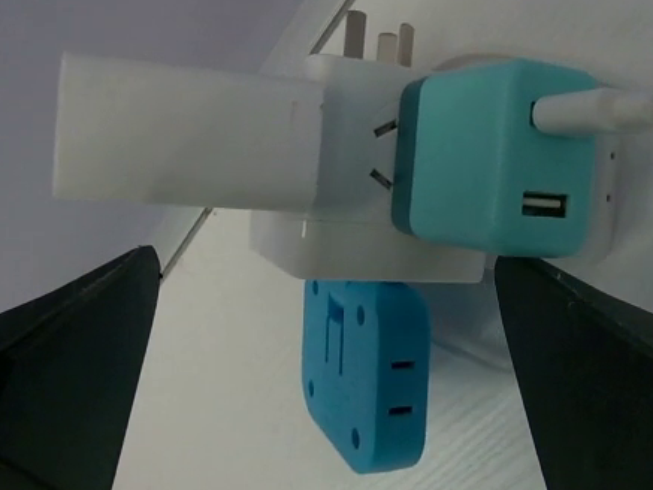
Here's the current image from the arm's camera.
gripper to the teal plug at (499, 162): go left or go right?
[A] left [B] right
[B]
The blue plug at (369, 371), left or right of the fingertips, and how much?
Right 1.2 centimeters.
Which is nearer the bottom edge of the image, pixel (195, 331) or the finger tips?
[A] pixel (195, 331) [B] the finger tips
[A]
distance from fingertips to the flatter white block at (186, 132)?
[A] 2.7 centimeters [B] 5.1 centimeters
[B]
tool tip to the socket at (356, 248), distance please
0.9 centimeters.
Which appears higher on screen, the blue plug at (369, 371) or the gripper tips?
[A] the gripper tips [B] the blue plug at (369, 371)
[A]
